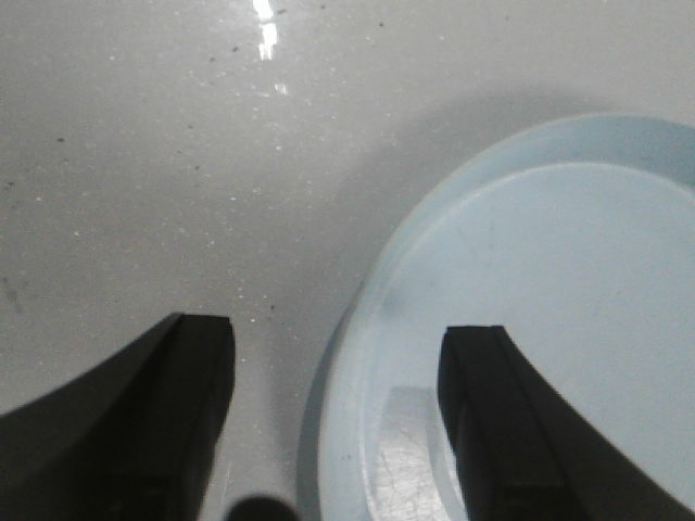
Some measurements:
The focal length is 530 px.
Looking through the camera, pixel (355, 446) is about 15 cm away.
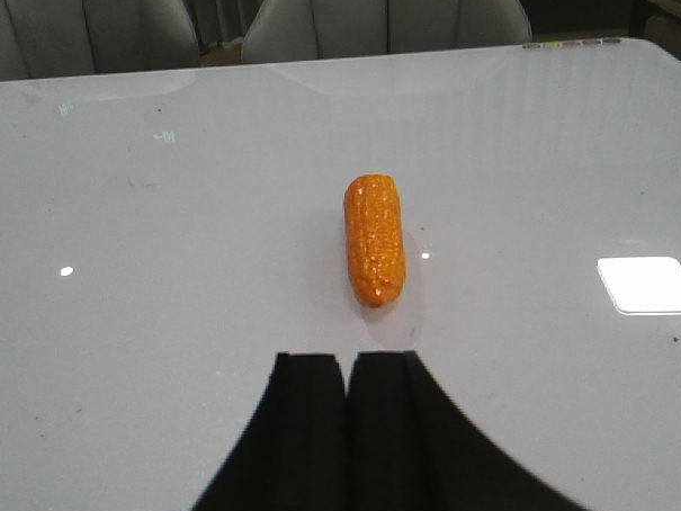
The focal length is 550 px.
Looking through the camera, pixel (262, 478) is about 8 cm away.
